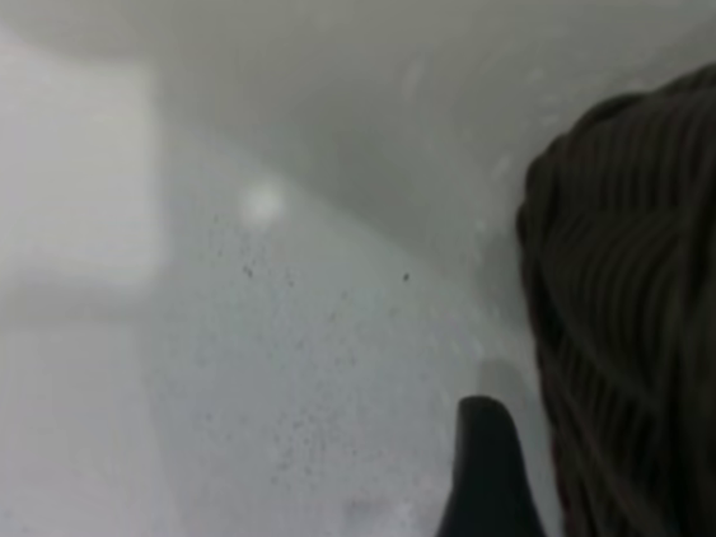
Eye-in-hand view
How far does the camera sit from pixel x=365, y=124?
Approximately 6.5 inches

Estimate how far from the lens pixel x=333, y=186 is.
Approximately 6.5 inches

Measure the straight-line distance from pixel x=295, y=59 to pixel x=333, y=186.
Approximately 1.1 inches

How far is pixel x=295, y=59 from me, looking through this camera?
Approximately 6.3 inches

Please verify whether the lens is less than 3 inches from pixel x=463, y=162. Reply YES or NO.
NO

